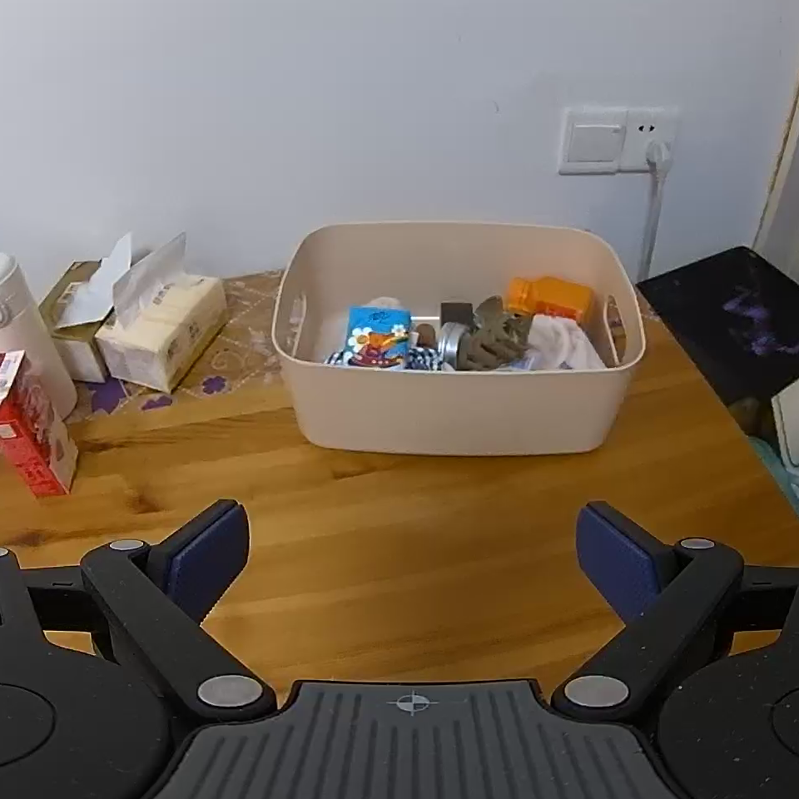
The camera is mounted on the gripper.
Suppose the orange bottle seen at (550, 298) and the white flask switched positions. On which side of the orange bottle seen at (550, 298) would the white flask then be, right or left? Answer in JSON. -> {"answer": "right"}
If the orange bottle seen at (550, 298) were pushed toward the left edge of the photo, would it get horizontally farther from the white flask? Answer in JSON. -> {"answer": "no"}
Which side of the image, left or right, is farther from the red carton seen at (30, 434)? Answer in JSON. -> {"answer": "right"}
